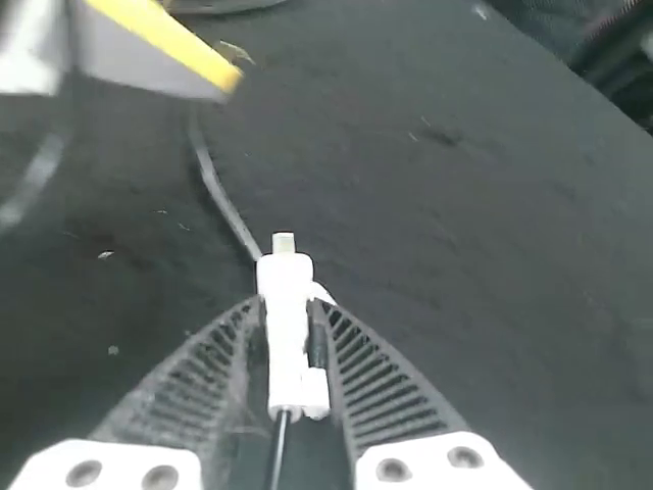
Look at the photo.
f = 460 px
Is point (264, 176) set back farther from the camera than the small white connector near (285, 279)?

yes

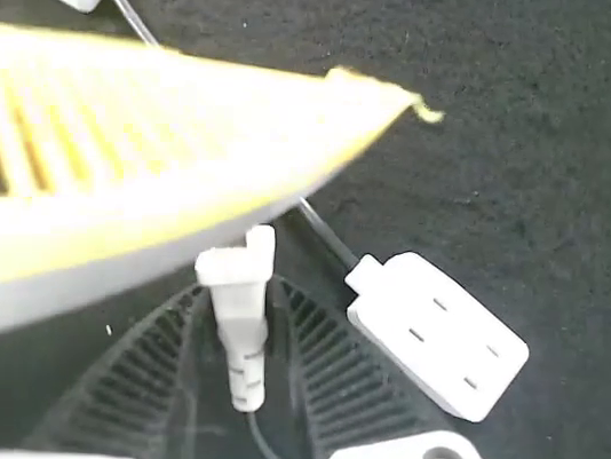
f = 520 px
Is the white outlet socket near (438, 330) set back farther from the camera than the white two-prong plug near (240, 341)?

yes

